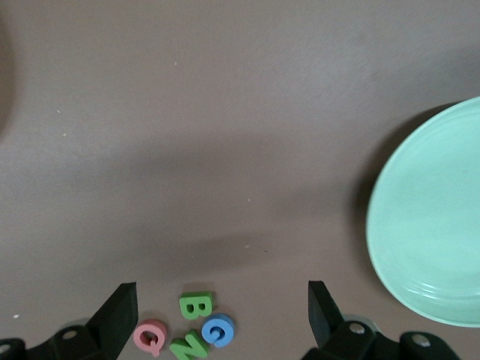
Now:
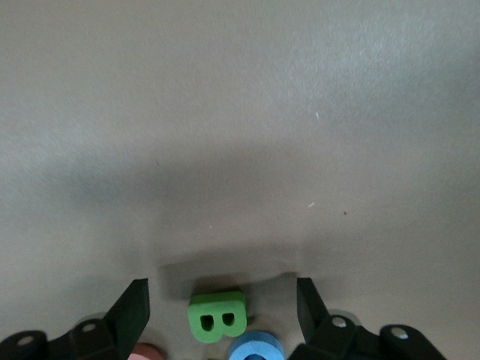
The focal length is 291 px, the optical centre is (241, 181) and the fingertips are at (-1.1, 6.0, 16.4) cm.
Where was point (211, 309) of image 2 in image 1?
[192, 301]
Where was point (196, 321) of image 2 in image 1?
[184, 307]
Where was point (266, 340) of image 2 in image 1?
[223, 318]
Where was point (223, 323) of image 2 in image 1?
[199, 309]
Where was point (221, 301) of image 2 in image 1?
[198, 296]
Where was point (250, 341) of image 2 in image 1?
[213, 319]
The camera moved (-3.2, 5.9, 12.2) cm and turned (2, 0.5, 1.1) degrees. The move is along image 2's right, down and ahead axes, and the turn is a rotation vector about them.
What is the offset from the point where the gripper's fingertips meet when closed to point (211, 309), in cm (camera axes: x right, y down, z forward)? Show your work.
Same point in image 1: (192, 301)
Lens distortion: small
With the camera's turn undone = (192, 301) rotated by (-2, -0.5, -1.1) degrees = (191, 314)
Disparity in x = 191 - 211 = -20 px
Pixels from centre = 191 - 241 = -50 px
Depth = (focal length * move right - pixels from centre * move ahead) / disparity = (291 * (-3.2) - (-50) * 12.2) / (-20) = (-931.2 - (-610)) / (-20) = -321.2 / (-20) = 16.1 cm
Right of the camera = (x - centre x) * depth / focal length = (211 - 241) * 16.1 / 291 = -1.7 cm
Down from the camera = (y - centre y) * depth / focal length = (309 - 181) * 16.1 / 291 = 7.1 cm
From the fingertips = (right, down, depth) - fingertips = (-1.7, 7.1, 16.1) - (-1.1, 6.0, 16.4) = (-0.6, 1.1, -0.3) cm
Would closing now pinch that exact spot? maybe
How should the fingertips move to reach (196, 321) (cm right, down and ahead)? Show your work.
Same point in image 1: (184, 307)
Lens distortion: small, but there's too little parallax to triangulate reliably
Depth by eye ~ 15.6 cm
Right of the camera = (x - centre x) * depth / focal length = (196 - 241) * 15.6 / 291 = -2.4 cm
Down from the camera = (y - centre y) * depth / focal length = (321 - 181) * 15.6 / 291 = 7.5 cm
From the fingertips = (right, down, depth) - fingertips = (-2.4, 7.5, 15.6) - (-1.1, 6.0, 16.4) = (-1.3, 1.5, -0.8) cm
Would closing now pinch that exact spot? maybe
